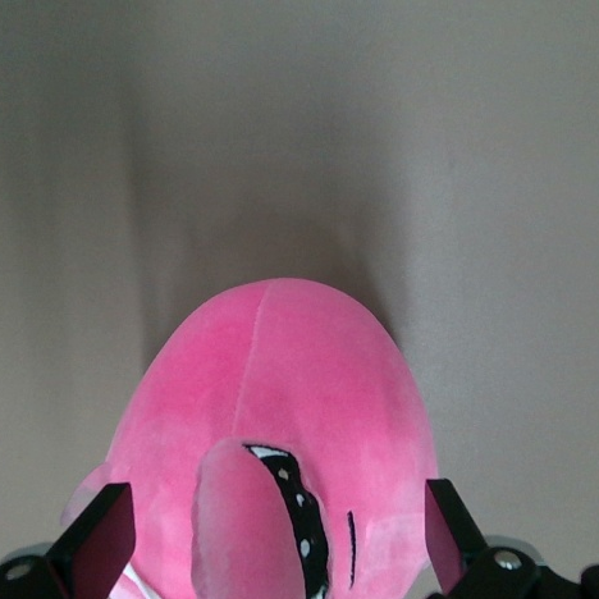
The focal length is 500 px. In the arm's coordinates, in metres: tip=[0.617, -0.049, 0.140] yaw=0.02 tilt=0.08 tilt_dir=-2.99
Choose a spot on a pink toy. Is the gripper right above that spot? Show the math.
Pink toy: pixel (274, 451)
Going straight down, the gripper lands at: (280, 489)
Gap right in the image ~ -0.002 m
Gap up in the image ~ 0.013 m
Image right, in the arm's axes = (cos(yaw), sin(yaw)) = (cos(0.02), sin(0.02)) = (1.000, 0.020)
Image up, in the arm's axes = (-sin(yaw), cos(yaw)) = (-0.020, 1.000)
Move = gap right * image right + gap up * image up = -0.002 * (1.000, 0.020) + 0.013 * (-0.020, 1.000) = (-0.002, 0.013) m
Target = tip + move = (0.617, -0.049) + (-0.002, 0.013) = (0.615, -0.036) m
Distance to move = sqrt((-0.002)**2 + 0.013**2) = 0.013 m
Lined up (within 0.02 m)? 0.013 < 0.02, so yes
